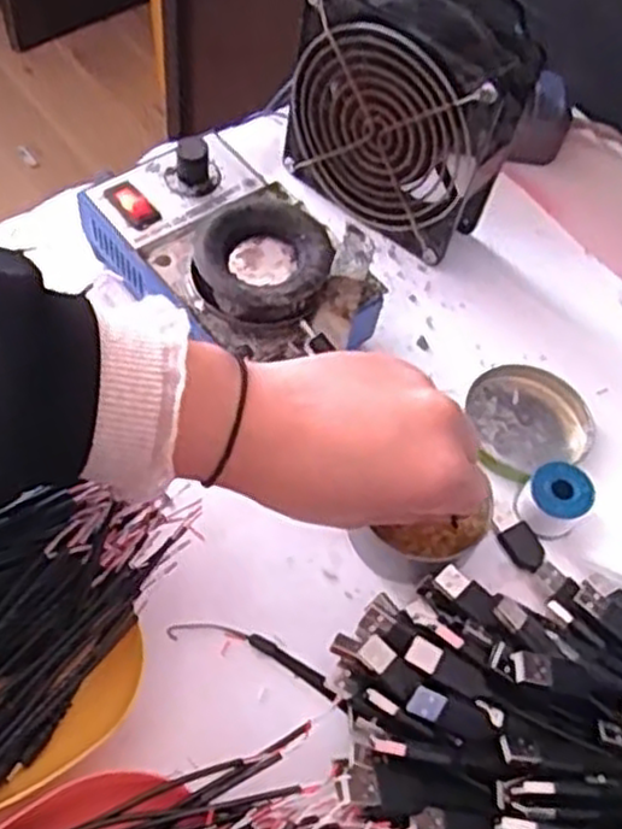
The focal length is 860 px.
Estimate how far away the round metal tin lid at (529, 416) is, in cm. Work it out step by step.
Endpoints: (468, 418), (592, 419)
Physical size: about 6.5 cm
Size in pixels = sqrt((592 - 468)^2 + (419 - 418)^2) = 124 px
Distance = focal length * physical size / size in pixels = 860 * 6.5 / 124 = 45.1 cm
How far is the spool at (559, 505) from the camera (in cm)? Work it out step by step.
Endpoints: (529, 527), (584, 471)
Physical size: about 3.8 cm
Size in pixels = sqrt((584 - 529)^2 + (527 - 471)^2) = 78 px
Distance = focal length * physical size / size in pixels = 860 * 3.8 / 78 = 41.9 cm
